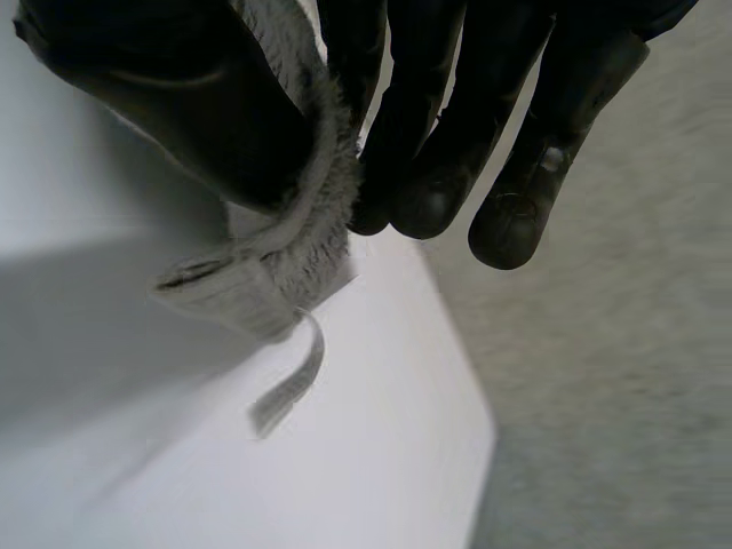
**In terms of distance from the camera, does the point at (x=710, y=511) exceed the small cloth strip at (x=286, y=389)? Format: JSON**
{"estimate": true}

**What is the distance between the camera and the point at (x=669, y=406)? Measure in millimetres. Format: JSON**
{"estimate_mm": 610}

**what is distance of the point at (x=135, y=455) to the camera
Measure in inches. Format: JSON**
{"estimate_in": 8.9}

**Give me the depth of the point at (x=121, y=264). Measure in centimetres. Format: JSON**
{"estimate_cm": 25.3}

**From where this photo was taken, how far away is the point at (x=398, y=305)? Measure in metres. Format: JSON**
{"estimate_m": 0.556}

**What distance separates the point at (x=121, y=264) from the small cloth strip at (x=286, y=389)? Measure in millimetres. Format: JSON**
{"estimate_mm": 139}

